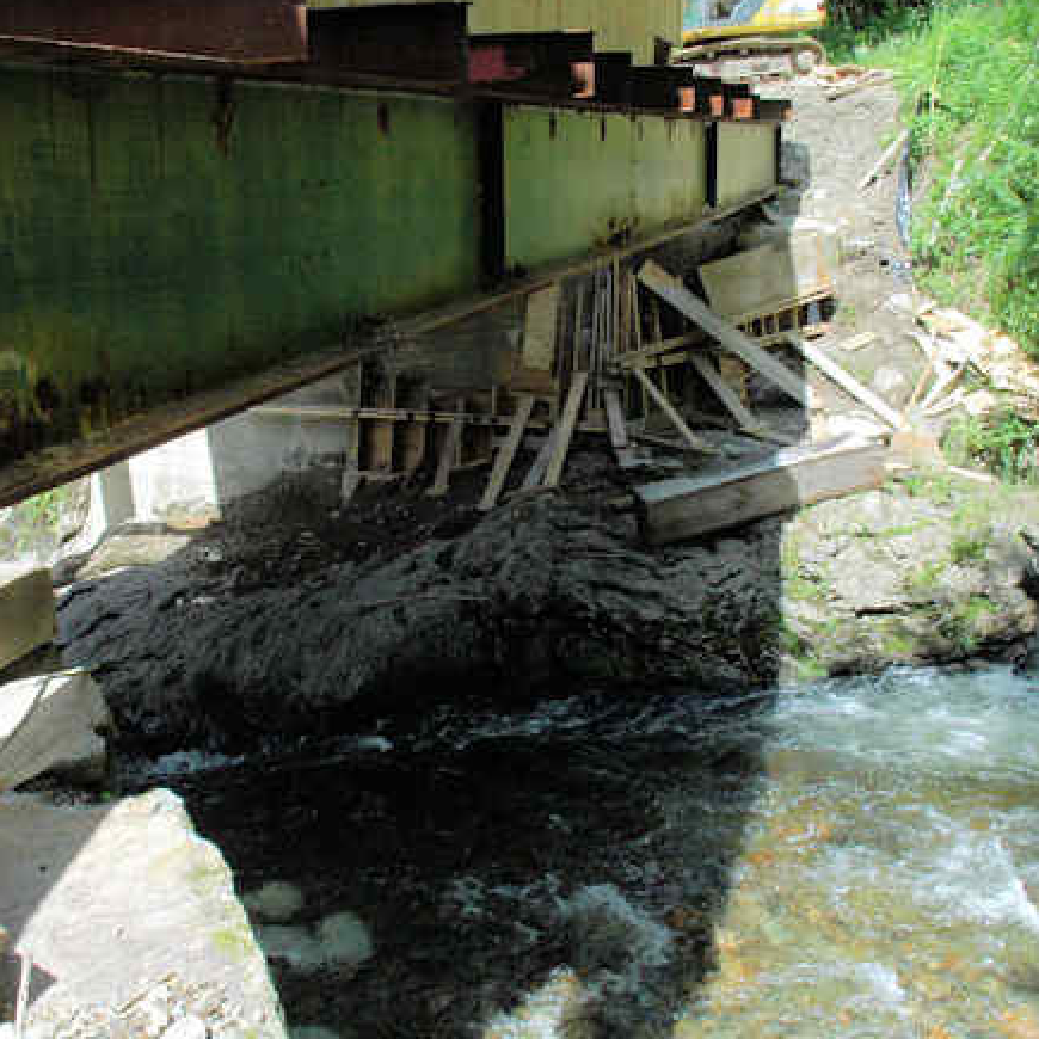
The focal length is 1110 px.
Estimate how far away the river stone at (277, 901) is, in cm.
647.3
